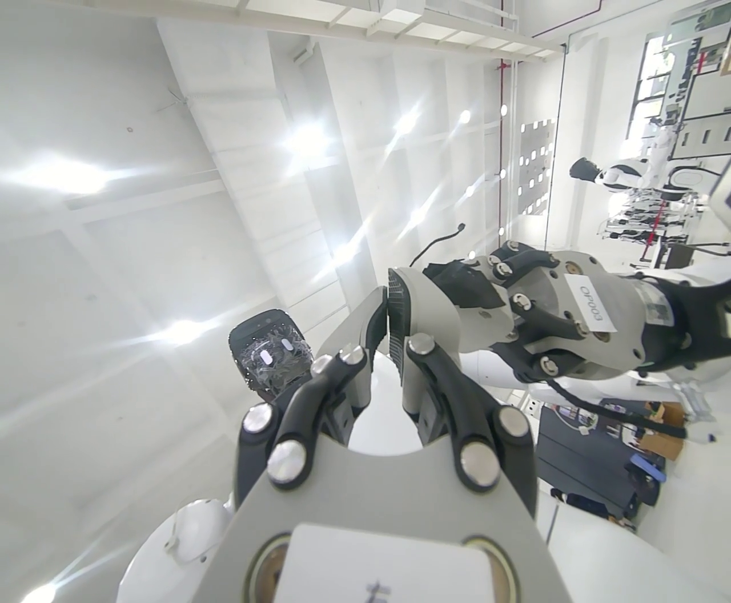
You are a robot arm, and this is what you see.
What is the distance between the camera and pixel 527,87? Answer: 6.2 metres.
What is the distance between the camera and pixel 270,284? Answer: 4.6 metres.
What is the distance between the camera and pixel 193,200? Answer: 3.9 metres.
